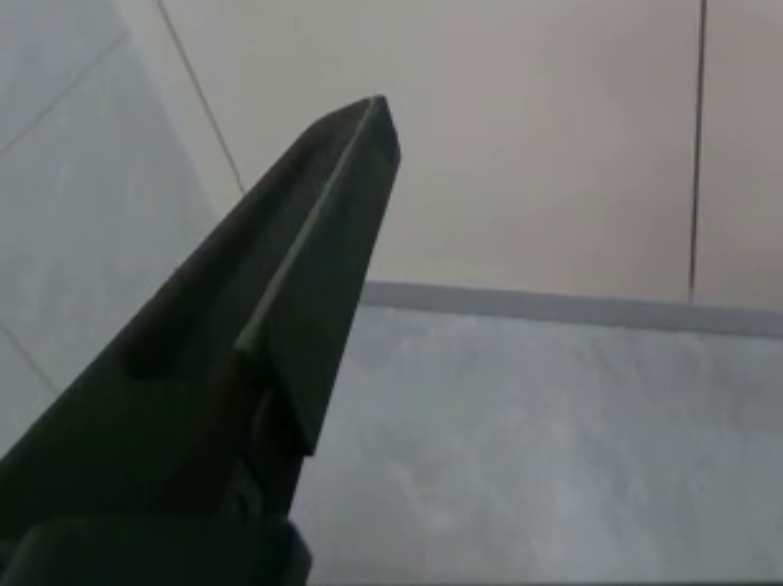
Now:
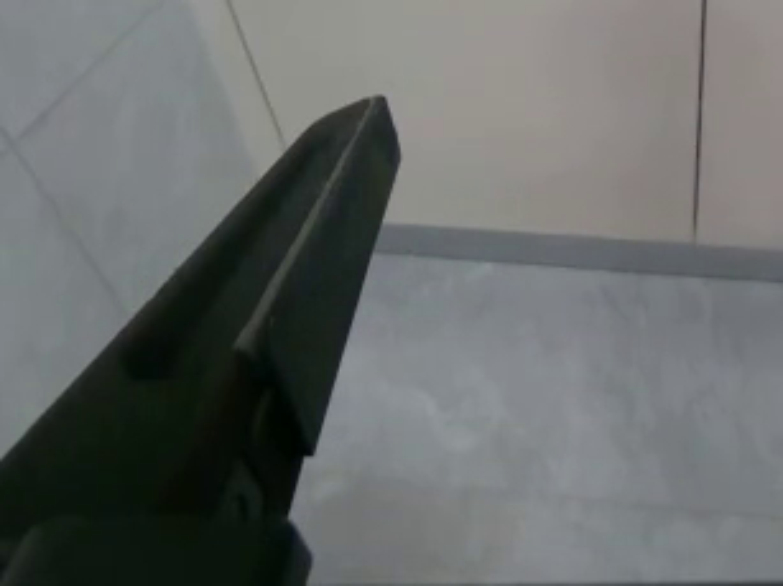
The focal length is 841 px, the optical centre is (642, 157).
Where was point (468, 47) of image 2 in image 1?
[442, 103]
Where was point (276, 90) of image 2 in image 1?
[236, 145]
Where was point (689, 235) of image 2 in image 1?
[686, 295]
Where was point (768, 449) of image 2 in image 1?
[770, 528]
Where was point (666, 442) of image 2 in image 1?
[660, 519]
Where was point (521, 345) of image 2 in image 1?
[505, 408]
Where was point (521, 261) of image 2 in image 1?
[506, 314]
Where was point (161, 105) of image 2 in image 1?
[105, 169]
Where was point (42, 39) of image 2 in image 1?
out of view
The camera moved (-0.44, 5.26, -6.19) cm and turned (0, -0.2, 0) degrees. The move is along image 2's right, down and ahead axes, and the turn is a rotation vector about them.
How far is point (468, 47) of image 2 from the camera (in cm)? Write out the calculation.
Match in image 1: (442, 103)
Lens distortion: small
Without the rotation = (442, 103) rotated by (0, 0.2, 0) degrees = (445, 103)
Parallax in y = 103 - 47 = 56 px
Pixels from centre = 103 - 157 = -54 px
Depth = (focal length · move down - pixels from centre · move ahead) / parallax = (841 · 5.26 - (-54) · (-6.19)) / 56 = (4423.66 - 334.26) / 56 = 4089.4 / 56 = 73.0 cm
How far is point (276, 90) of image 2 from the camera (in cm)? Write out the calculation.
Match in image 1: (236, 145)
Lens distortion: small
Without the rotation = (236, 145) rotated by (0, 0.2, 0) degrees = (240, 145)
Parallax in y = 145 - 90 = 55 px
Pixels from centre = 145 - 157 = -12 px
Depth = (focal length · move down - pixels from centre · move ahead) / parallax = (841 · 5.26 - (-12) · (-6.19)) / 55 = (4423.66 - 74.28) / 55 = 4349.38 / 55 = 79.1 cm
